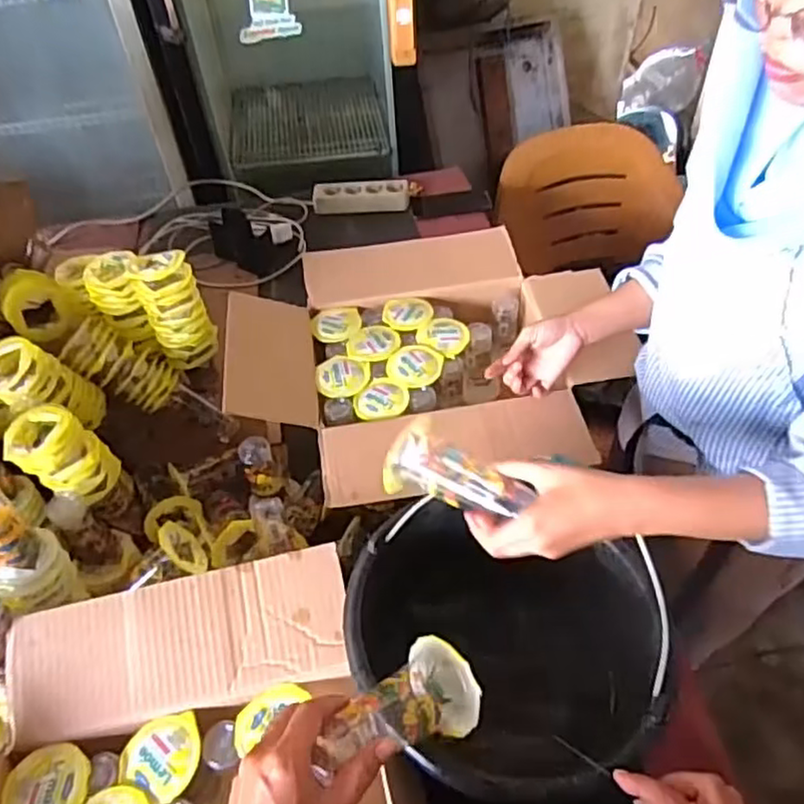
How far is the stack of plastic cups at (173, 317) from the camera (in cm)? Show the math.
Opposite edges: (152, 253), (198, 367)
True size ≈ 17.0 cm
Size in pixels = √((198 - 152)² + (367 - 253)²) = 123 px
Focal length ≈ 670 px
Distance = focal length × true size / size in pixels = 670 × 17.0 / 123 = 92.6 cm
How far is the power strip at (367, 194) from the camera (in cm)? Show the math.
Opposite edges: (312, 200), (410, 194)
True size ≈ 21.1 cm
Size in pixels = √((410 - 312)² + (200 - 194)²) = 98 px
Distance = focal length × true size / size in pixels = 670 × 21.1 / 98 = 144.3 cm
